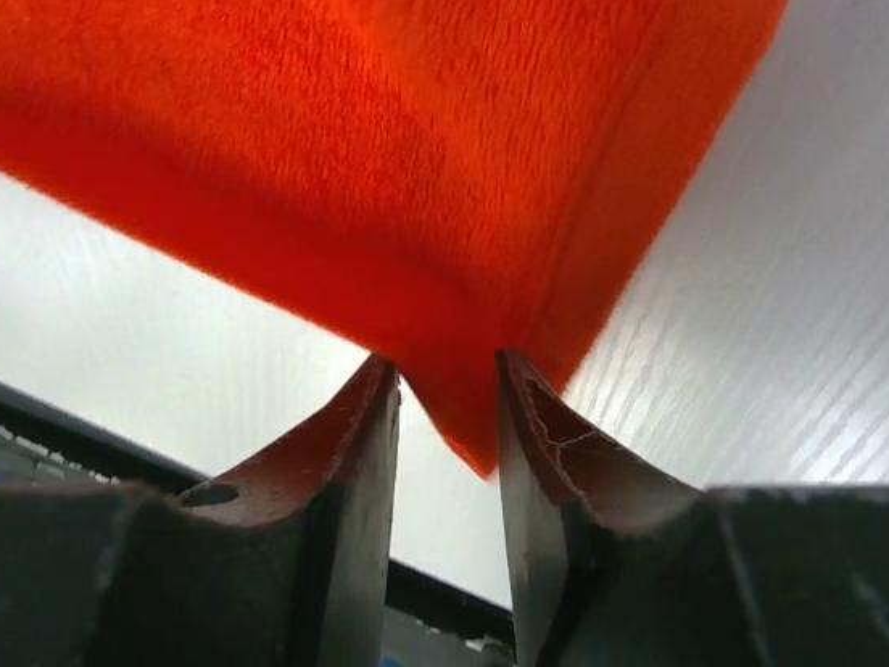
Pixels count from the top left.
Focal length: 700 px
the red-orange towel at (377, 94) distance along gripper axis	3.4cm.
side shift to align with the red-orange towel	1.3cm to the left.
